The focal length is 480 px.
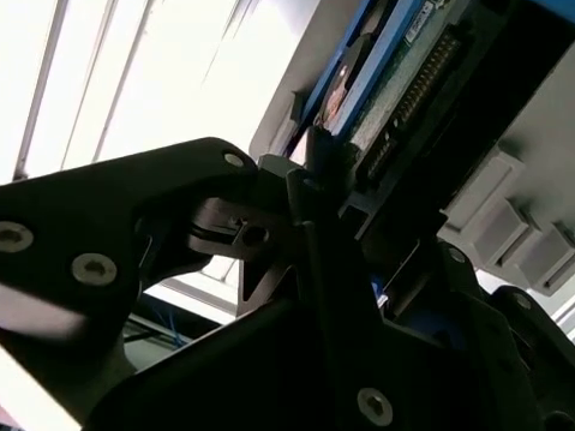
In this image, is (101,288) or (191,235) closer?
(101,288)

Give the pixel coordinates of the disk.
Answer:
(436, 60)

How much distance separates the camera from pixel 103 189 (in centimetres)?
8.7

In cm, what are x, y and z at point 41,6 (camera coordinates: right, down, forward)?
(-12.3, -10.5, 24.3)

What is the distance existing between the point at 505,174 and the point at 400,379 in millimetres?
211

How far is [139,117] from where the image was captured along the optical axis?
270 millimetres

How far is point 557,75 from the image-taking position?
0.760 ft

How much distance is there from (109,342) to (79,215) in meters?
0.02

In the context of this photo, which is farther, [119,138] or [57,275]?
[119,138]

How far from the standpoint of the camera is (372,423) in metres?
0.06

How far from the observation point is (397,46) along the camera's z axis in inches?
5.01

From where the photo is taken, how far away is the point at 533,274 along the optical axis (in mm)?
280

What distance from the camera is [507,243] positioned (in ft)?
0.86

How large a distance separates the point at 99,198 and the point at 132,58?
0.19 m

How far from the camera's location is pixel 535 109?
242 millimetres

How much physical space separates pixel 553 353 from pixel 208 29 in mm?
212

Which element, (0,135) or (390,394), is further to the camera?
(0,135)

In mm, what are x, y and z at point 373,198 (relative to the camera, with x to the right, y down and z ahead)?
(21, -4, 116)
